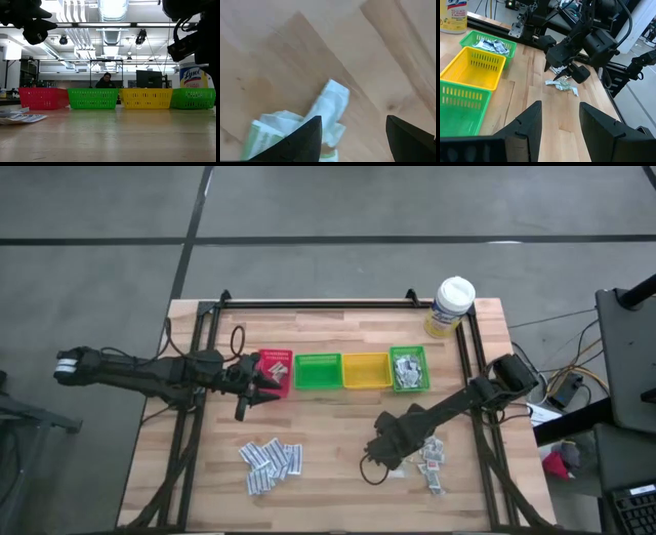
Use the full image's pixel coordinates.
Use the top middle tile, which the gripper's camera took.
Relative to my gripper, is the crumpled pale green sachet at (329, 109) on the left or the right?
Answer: Left.
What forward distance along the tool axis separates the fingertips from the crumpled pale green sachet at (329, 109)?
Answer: 1.5 centimeters.
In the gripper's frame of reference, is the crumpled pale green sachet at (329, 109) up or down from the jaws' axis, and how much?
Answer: 0.3 centimeters up.
